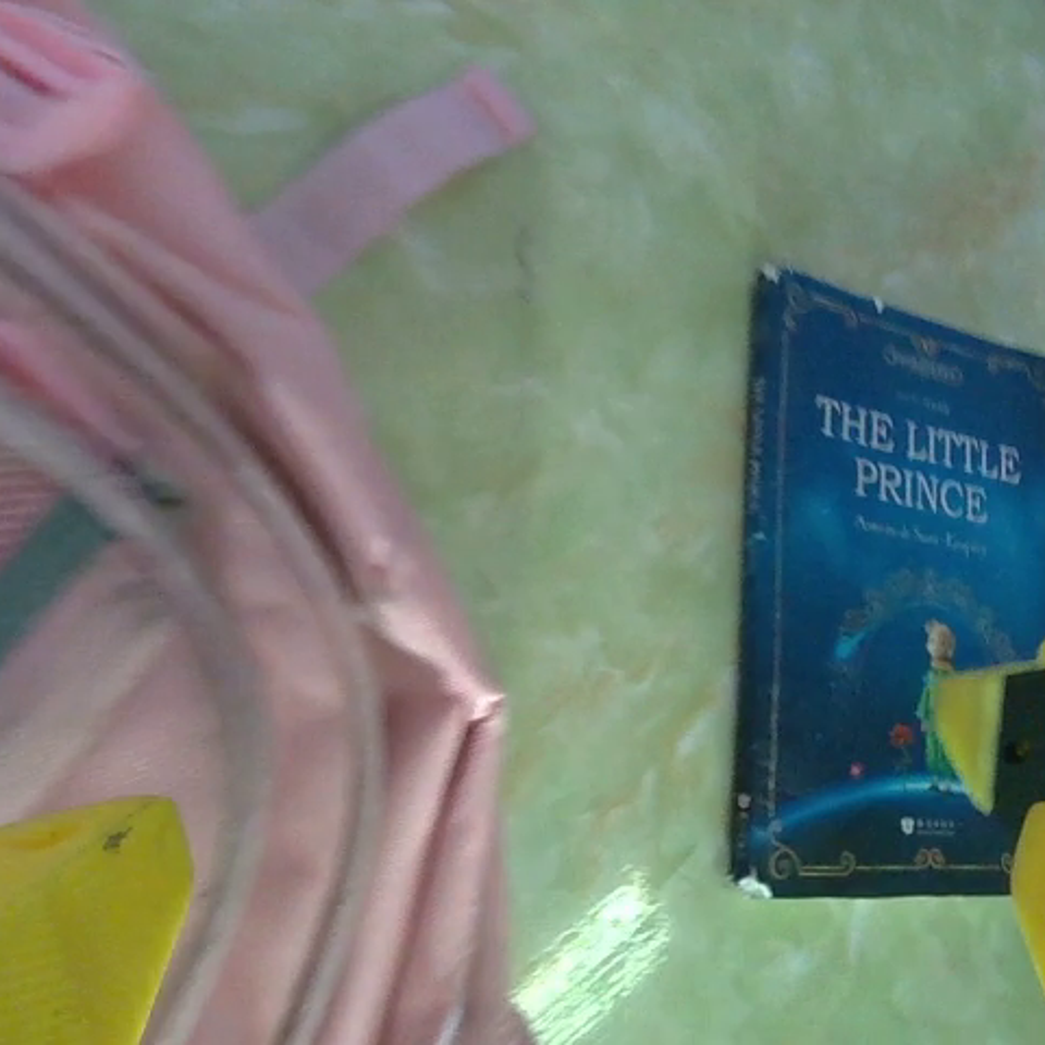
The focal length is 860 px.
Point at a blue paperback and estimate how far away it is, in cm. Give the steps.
Location: (902, 458)
Edge pixels: (891, 894), (915, 317)
Span in pixels = √((915 - 891)² + (894 - 317)²) = 577 px
Real span ≈ 20.9 cm
Depth = focal length · real span / span in pixels = 860 · 20.9 / 577 = 31.2 cm
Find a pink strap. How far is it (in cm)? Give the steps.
Location: (395, 162)
Edge pixels: (359, 129), (413, 203)
Span in pixels = √((413 - 359)² + (203 - 129)²) = 92 px
Real span ≈ 2.6 cm
Depth = focal length · real span / span in pixels = 860 · 2.6 / 92 = 24.3 cm
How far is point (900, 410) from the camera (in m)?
0.317
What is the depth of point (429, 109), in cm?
25.7
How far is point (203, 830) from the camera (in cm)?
12.6
